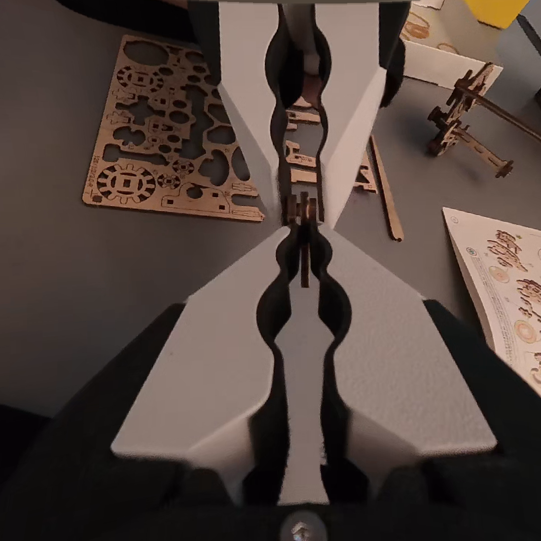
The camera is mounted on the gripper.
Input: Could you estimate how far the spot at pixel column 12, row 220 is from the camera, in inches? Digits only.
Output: 8.3
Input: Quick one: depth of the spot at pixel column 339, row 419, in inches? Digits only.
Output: 2.8
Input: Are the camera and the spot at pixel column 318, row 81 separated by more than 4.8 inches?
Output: Yes.
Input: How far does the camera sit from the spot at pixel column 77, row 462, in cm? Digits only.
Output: 6.7
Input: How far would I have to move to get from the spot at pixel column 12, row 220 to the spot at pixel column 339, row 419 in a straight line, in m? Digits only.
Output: 0.204
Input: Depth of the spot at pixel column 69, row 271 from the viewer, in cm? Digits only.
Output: 20.4
